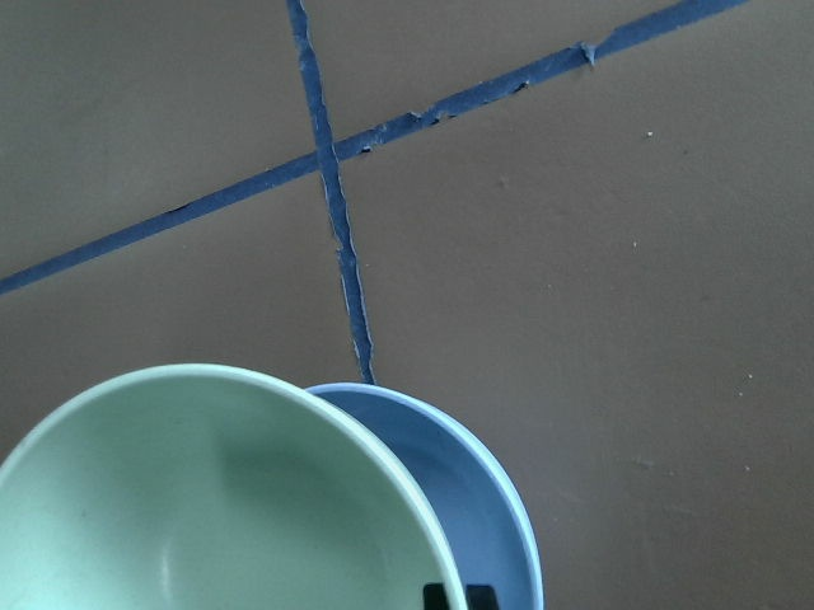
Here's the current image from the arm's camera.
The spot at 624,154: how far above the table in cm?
0.0 cm
